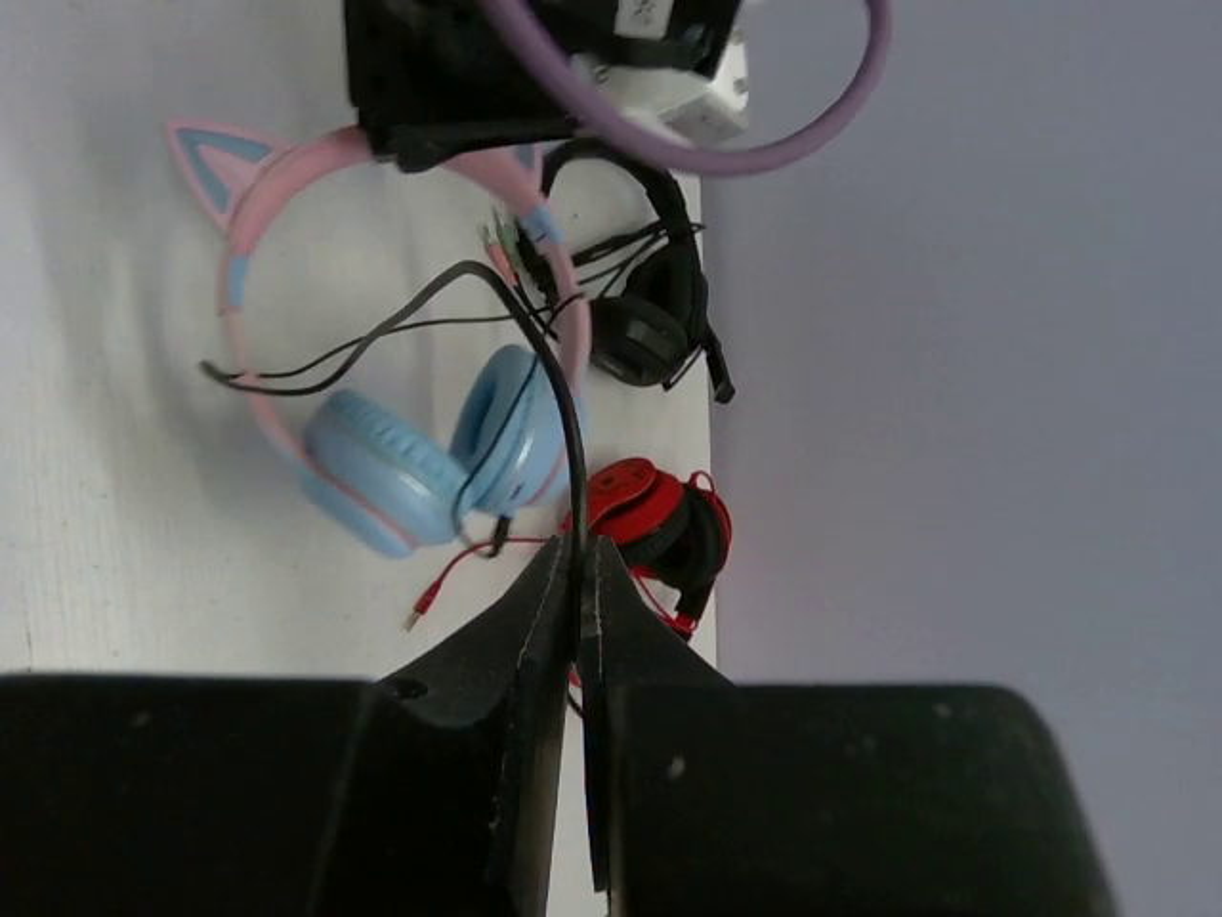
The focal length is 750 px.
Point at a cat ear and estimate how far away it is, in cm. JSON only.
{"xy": [222, 161], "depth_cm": 33.3}
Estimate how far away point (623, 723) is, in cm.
3.8
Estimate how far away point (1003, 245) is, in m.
0.54
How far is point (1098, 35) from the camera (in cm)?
48.3
